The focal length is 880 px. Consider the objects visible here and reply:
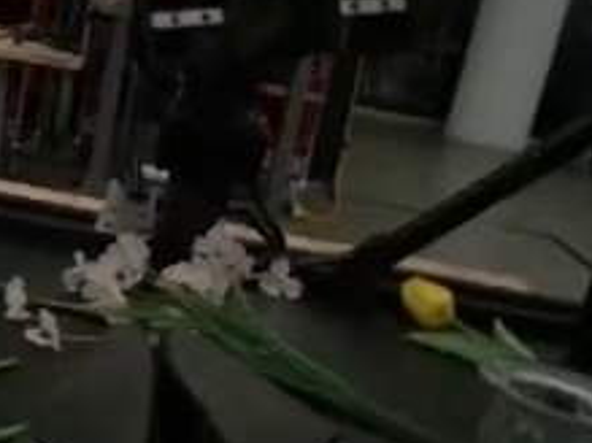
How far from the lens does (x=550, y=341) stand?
805 mm

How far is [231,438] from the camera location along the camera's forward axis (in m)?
0.075

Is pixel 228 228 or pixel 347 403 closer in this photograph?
pixel 347 403

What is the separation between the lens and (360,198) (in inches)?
189.62

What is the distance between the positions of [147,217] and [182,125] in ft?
0.465

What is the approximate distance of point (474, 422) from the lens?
62.4 cm

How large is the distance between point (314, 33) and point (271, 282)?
264 mm

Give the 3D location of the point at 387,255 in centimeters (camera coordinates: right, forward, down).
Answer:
(7.4, 79.7, 2.9)

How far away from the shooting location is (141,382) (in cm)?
8.5

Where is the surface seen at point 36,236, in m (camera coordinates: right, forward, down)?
(-0.226, 0.744, 0.013)

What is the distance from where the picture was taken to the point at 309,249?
846mm

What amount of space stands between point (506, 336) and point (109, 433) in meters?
0.727

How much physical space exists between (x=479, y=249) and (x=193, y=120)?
155.43 inches

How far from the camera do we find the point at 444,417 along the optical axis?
61.6 cm

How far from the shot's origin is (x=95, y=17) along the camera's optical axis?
2778mm

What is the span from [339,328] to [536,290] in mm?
243

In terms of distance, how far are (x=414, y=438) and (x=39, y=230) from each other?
36.7 cm

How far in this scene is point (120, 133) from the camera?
3259 millimetres

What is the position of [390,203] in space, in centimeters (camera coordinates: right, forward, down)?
(46.3, 484.1, -9.2)
